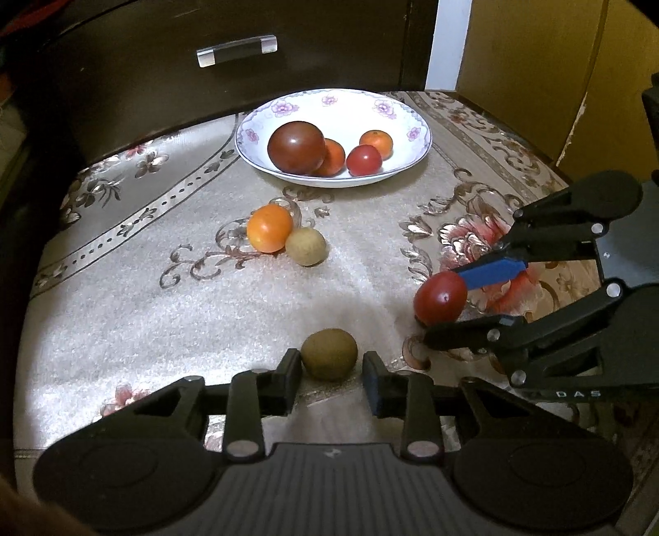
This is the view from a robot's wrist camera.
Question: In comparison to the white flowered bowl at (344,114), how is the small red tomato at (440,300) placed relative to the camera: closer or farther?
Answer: closer

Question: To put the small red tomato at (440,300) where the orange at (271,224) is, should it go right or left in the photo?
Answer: left

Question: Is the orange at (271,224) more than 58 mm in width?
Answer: no

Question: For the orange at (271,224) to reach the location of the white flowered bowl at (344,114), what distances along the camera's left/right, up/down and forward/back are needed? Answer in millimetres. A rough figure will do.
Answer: 53 to the right / 150 up / 109 forward

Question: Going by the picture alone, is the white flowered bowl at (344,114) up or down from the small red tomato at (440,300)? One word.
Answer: up

